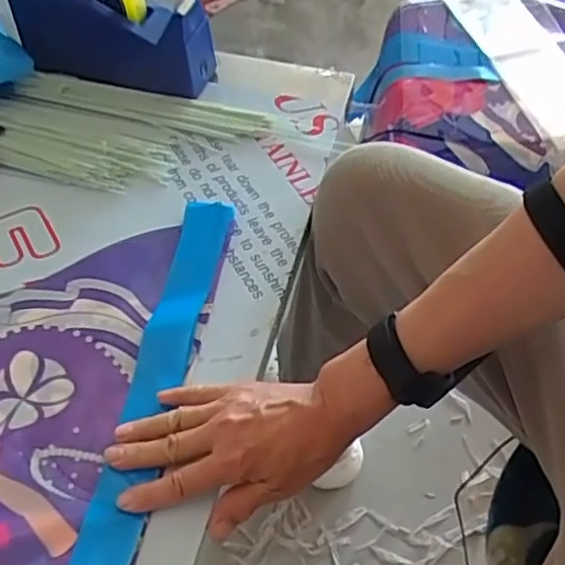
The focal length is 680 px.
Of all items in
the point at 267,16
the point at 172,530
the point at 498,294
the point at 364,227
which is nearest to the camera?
the point at 498,294

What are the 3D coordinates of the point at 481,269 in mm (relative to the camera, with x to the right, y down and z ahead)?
(123, -8, 415)

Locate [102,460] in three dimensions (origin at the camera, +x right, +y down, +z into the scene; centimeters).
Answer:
(-13.5, 13.4, 51.5)

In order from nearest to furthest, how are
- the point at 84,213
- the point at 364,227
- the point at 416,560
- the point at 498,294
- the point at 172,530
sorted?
1. the point at 498,294
2. the point at 172,530
3. the point at 364,227
4. the point at 84,213
5. the point at 416,560

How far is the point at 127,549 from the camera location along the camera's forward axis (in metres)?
0.47

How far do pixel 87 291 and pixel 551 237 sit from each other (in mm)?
392

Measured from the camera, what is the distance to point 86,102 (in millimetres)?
752

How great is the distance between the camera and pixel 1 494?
49.8 cm

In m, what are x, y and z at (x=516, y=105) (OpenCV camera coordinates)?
(0.268, -0.202, 0.774)

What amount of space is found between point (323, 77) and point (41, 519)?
546 mm

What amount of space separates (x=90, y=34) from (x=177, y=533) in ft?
1.66

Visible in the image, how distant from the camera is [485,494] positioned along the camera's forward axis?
3.128 ft

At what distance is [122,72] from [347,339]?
1.219ft

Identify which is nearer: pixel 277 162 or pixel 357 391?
pixel 357 391

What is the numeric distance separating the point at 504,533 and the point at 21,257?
0.48 metres

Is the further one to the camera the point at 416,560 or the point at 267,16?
the point at 267,16

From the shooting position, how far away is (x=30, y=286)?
24.14 inches

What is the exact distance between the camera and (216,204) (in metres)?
0.66

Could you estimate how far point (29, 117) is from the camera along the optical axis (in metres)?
0.73

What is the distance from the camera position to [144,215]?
65.5cm

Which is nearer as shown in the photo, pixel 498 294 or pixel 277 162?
pixel 498 294

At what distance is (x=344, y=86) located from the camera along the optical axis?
776mm

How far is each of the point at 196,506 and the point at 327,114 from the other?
445mm
